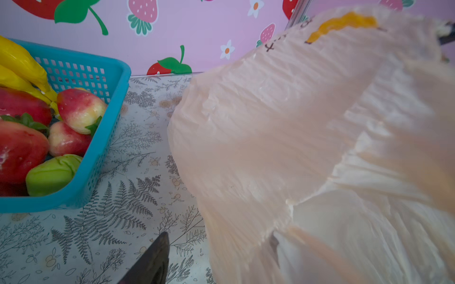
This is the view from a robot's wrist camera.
For a student exercise: find the displacement, in the gripper frame, from the fingertips to the fake fruits at (73, 110). Measure in cm. A rough figure will do. Reply in plain English.
Answer:
Head 21cm to the left, 3cm up and 17cm forward.
